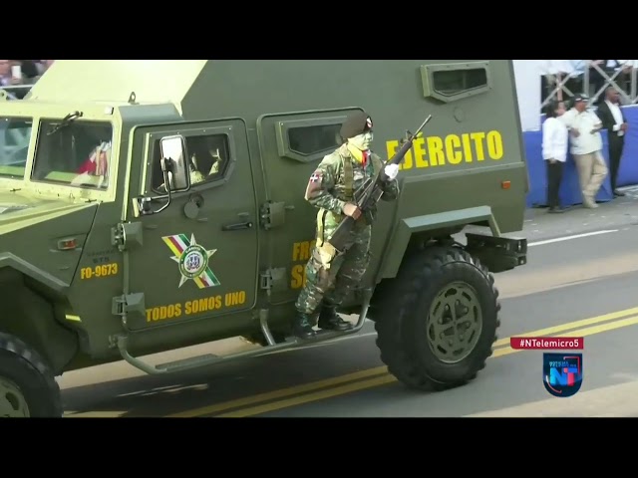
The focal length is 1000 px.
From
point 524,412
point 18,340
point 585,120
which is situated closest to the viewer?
point 18,340

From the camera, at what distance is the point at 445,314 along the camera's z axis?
7.59m

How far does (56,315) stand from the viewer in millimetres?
6375

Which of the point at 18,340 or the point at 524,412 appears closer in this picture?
the point at 18,340

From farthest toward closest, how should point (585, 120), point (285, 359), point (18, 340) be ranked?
point (585, 120)
point (285, 359)
point (18, 340)

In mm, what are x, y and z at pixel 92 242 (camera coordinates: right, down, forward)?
(-1400, 22, 6156)

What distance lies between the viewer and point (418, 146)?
7512 millimetres

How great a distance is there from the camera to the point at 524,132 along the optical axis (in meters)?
16.9

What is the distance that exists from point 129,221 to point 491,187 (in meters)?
3.04

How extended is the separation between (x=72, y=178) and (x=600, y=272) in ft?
23.7

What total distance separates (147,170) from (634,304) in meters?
5.85

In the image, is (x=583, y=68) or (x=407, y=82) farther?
(x=583, y=68)

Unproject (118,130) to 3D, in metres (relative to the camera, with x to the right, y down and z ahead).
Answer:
(-1.27, -0.68, 6.30)

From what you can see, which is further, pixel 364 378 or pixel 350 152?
pixel 364 378

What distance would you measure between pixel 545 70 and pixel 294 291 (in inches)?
420

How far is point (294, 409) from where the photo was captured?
7402 mm

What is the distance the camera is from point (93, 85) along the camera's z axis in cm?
704

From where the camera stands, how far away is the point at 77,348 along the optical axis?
21.2ft

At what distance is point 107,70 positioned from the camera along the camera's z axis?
702 cm

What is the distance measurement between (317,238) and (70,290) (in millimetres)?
1751

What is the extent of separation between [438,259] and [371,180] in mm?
1036

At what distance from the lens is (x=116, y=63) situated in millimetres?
6965

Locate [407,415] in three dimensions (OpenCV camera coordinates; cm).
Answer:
(64, 128, 723)
